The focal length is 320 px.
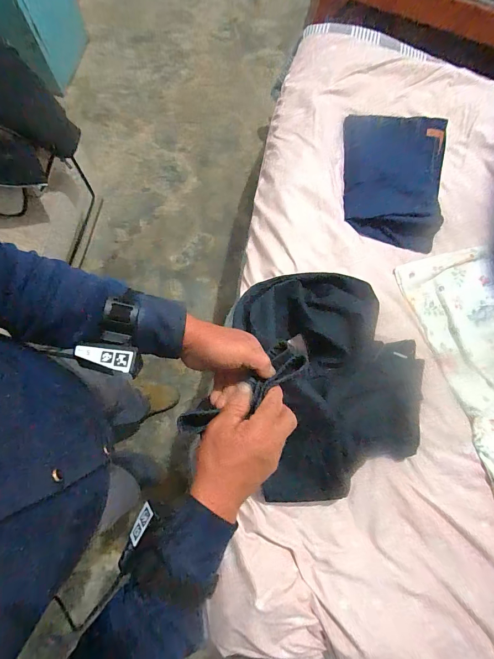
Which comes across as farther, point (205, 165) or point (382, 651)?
point (205, 165)

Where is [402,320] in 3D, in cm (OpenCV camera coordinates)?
(42.3, -2.3, 87.2)

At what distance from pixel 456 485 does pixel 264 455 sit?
2.386ft

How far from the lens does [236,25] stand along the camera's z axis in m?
1.890

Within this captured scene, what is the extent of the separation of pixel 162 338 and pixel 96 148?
165.8cm

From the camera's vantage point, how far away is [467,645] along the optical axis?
69.3 centimetres

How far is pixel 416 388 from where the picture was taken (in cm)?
77.2

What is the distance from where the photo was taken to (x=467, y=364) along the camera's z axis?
87.3 cm

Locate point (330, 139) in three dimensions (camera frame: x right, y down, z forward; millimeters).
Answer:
(240, -546, 919)

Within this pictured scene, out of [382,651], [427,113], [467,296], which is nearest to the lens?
[382,651]

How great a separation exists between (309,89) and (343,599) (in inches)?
52.99

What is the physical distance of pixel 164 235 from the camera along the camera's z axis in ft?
4.864

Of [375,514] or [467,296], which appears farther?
[467,296]

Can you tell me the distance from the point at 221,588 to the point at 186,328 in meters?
0.619

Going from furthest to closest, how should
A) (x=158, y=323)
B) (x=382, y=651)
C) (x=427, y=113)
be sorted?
(x=427, y=113)
(x=382, y=651)
(x=158, y=323)

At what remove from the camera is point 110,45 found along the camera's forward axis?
1.632m

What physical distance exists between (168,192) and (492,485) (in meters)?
1.622

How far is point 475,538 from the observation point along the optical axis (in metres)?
0.774

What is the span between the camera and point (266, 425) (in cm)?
34.7

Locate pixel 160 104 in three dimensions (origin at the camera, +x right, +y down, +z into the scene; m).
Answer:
(-0.453, -1.177, 1.680)

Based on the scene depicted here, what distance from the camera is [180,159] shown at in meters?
1.606

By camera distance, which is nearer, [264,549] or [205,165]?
[264,549]

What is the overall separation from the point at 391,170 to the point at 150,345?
918 mm
